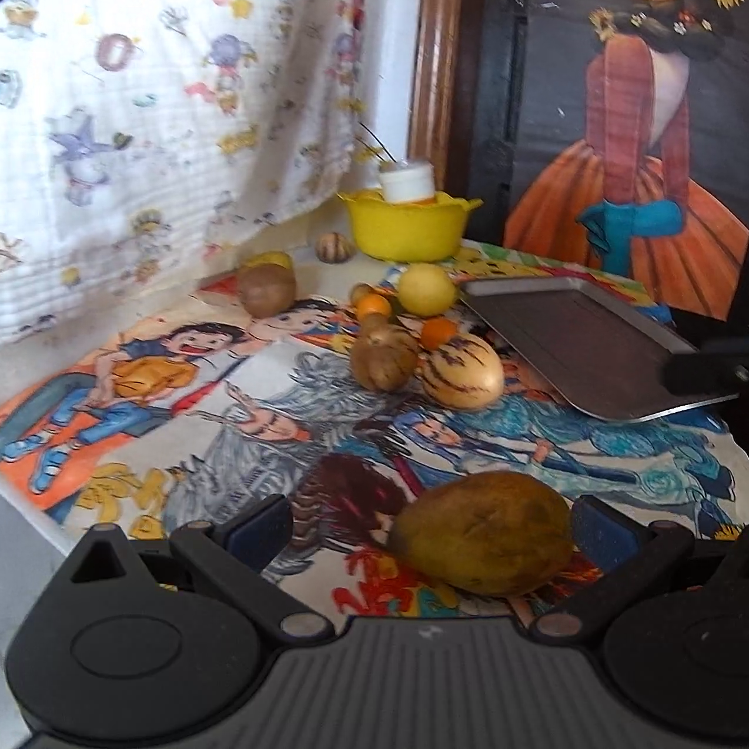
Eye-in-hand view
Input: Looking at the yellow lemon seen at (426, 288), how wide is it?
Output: approx. 0.058 meters
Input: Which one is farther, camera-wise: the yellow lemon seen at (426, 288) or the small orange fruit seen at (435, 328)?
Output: the yellow lemon
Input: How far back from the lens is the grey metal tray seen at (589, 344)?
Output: approx. 0.418 meters
